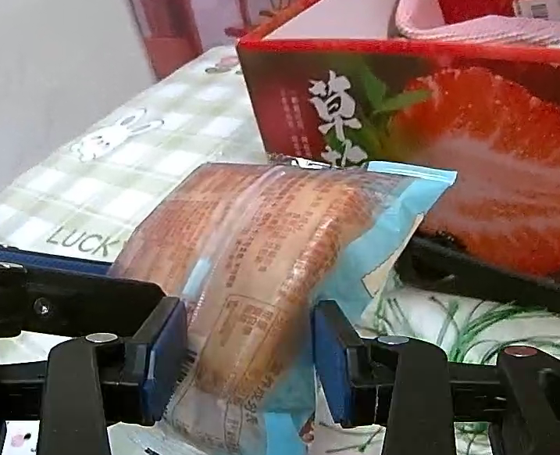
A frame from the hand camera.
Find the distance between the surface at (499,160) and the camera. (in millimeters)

Approximately 257 mm.

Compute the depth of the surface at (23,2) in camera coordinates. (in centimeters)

Close to 106.3 cm.

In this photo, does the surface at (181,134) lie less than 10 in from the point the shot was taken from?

no

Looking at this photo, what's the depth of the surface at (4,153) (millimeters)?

Its depth is about 1176 mm.

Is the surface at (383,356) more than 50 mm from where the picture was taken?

yes

